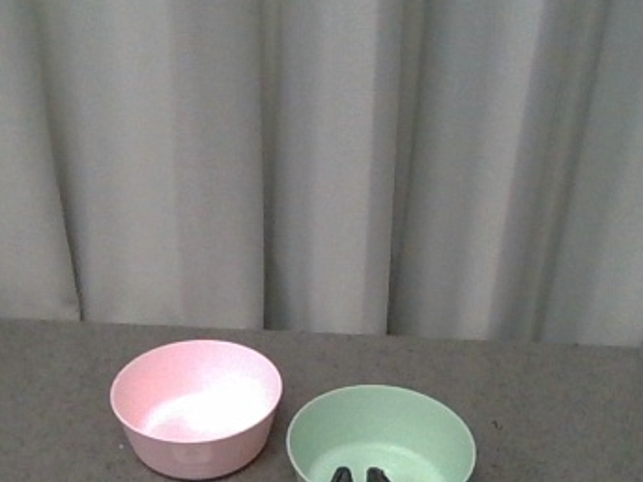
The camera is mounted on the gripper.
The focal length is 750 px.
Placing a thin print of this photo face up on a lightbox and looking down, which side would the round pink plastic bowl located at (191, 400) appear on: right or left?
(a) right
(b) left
b
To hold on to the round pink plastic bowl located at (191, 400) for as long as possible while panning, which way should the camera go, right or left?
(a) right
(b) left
b
